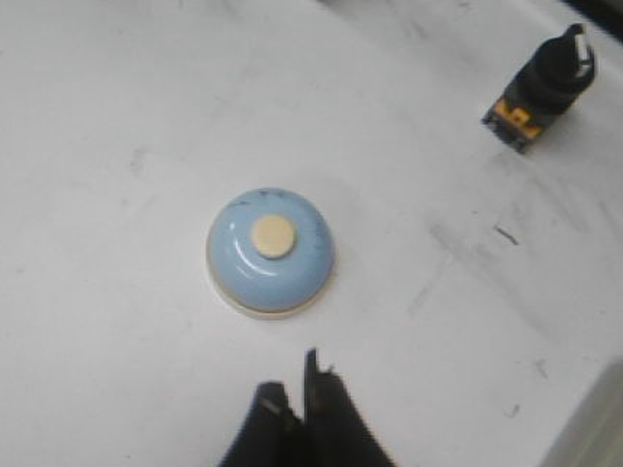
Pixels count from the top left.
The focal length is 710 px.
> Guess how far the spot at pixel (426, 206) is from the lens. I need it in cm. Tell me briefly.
About 36.6 centimetres.
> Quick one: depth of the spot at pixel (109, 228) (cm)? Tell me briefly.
About 34.7 centimetres.
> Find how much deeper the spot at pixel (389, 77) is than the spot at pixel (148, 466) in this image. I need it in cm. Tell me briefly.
6.2 centimetres behind.
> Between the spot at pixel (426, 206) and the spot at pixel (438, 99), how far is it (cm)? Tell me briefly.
approx 6.0 centimetres
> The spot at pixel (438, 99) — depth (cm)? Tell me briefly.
It's about 38.2 centimetres away.
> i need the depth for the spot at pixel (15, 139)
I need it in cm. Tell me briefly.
35.3 centimetres from the camera.
